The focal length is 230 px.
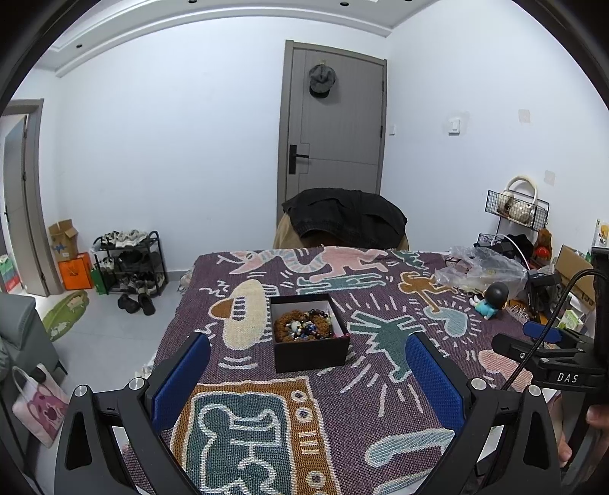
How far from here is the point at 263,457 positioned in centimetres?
18.7

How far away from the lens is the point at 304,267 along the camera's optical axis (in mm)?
617

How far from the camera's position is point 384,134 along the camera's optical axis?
168.9 cm

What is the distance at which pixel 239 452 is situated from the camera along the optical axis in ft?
0.617

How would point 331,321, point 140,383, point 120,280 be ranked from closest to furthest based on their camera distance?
point 140,383 → point 331,321 → point 120,280

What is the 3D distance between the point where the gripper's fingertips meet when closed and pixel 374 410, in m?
0.211

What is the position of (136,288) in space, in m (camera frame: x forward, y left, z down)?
(1.525, 1.373, 0.189)

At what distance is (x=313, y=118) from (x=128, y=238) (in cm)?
170.6

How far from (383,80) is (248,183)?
146.4cm

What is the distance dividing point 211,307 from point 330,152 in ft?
5.358

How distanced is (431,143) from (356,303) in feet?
4.212

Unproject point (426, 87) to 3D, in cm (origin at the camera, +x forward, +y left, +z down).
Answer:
(106.0, -78.9, -117.5)

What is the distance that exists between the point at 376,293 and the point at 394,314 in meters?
0.081

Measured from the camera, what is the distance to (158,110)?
1.237m

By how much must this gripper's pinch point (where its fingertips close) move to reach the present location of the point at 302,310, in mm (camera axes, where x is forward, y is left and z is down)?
(268, 6, 43)

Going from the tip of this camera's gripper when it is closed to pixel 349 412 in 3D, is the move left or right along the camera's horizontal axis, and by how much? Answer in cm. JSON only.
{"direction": "right", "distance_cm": 5.4}

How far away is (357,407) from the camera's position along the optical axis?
25.5 centimetres

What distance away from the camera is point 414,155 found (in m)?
1.362

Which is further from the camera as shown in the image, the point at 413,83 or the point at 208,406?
the point at 413,83

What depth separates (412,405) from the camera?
25.0 cm

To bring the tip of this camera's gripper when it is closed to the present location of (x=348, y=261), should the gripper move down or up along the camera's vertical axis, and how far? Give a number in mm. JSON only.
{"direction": "up", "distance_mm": 45}

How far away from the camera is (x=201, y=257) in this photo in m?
0.598

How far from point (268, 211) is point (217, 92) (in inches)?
41.75

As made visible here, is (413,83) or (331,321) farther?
(413,83)

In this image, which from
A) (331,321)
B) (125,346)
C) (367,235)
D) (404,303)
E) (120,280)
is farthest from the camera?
(120,280)

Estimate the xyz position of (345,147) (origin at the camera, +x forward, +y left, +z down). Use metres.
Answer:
(1.696, -0.308, -0.937)
